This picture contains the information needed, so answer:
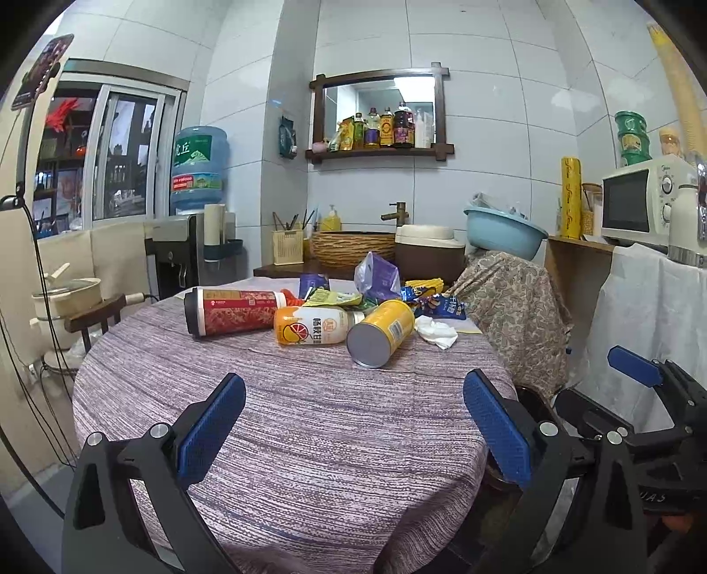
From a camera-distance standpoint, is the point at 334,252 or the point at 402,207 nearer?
the point at 334,252

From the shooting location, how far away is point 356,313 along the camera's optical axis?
1.448 feet

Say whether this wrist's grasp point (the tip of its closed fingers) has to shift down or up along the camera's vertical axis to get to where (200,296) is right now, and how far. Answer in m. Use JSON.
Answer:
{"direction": "up", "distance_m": 0.034}

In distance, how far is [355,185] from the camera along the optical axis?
133.3 centimetres

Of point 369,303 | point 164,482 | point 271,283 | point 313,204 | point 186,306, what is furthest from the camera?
point 313,204

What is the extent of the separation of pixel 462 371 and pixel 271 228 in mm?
1074

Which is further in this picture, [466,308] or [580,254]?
[580,254]

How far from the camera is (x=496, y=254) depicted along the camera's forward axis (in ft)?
2.642

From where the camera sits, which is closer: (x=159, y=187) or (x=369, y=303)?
(x=369, y=303)

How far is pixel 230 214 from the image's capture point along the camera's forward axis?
1127mm

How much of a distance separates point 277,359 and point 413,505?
10.98 inches

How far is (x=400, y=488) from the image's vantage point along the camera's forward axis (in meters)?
0.179

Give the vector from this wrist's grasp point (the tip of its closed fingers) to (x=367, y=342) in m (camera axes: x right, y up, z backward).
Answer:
(0.017, -0.027, -0.231)

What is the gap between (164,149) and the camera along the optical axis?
97.3 centimetres

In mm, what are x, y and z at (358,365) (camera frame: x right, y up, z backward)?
(5, -97, -375)

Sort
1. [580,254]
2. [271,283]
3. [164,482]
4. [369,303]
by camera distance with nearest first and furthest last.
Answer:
[164,482], [369,303], [271,283], [580,254]

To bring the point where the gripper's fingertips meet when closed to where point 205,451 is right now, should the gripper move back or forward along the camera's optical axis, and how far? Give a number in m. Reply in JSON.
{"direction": "back", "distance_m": 0.061}

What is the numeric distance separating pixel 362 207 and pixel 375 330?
1.121m

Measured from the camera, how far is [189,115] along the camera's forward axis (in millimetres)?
1028

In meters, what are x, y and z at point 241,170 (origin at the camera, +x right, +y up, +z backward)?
(-0.523, 0.581, -1.082)

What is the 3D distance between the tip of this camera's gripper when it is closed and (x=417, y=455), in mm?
151

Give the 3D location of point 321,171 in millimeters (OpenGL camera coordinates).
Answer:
(-182, 689, -1374)

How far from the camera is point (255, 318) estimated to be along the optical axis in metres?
0.447

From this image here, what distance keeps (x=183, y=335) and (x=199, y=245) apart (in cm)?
68.1

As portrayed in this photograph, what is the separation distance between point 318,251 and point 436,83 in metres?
1.060

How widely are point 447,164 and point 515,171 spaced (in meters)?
0.346

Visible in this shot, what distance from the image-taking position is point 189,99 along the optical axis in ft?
3.219
